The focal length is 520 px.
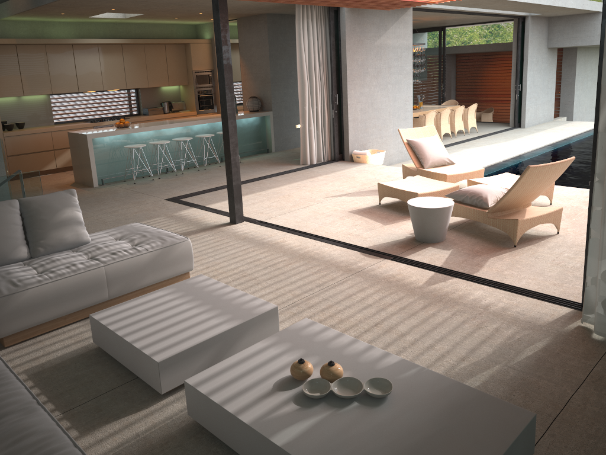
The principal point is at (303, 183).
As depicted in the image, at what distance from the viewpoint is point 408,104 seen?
11.3 m

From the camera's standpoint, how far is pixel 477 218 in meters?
5.48

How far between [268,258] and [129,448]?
104 inches

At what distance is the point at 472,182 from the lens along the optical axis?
6.74 meters

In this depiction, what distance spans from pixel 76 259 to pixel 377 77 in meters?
7.61

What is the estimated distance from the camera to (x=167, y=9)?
9471 millimetres

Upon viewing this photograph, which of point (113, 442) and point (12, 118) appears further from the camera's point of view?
point (12, 118)

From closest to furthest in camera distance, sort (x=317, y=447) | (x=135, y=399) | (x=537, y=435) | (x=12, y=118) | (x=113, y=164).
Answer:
(x=317, y=447) < (x=537, y=435) < (x=135, y=399) < (x=113, y=164) < (x=12, y=118)

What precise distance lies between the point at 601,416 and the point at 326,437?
58.1 inches

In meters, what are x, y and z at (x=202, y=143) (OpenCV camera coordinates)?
(-1.96, -0.77, 10.16)

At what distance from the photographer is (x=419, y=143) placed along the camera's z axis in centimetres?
786

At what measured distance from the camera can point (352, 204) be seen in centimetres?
702

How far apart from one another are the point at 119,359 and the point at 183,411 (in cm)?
66

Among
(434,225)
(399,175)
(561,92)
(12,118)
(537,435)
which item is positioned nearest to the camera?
(537,435)

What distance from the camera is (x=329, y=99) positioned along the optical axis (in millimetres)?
10086

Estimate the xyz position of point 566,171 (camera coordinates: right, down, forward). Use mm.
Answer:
(4916, -224, 9751)

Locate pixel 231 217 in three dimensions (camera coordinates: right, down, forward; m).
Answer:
(-0.86, 0.41, 6.33)

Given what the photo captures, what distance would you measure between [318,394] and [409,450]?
0.53 m

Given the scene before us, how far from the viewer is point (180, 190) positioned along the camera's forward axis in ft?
27.1

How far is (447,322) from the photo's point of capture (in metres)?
3.68

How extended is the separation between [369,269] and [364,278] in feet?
0.67

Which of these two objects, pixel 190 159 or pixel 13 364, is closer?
pixel 13 364

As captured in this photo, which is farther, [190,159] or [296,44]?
[190,159]
